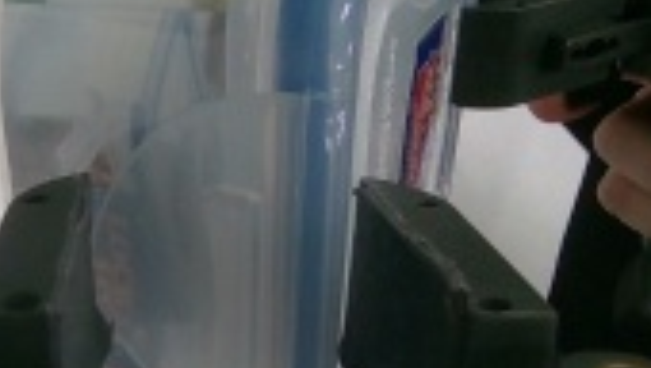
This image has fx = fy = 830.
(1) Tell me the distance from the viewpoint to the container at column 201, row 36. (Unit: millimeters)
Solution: 111 millimeters.
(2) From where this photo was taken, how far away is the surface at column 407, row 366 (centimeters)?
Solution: 9.5 centimeters.
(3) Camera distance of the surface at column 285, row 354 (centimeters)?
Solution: 11.5 centimeters.
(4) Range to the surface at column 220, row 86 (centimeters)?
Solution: 10.9 centimeters.
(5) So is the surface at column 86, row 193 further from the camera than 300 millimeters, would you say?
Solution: No.
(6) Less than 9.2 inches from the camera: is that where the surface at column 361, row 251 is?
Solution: Yes.
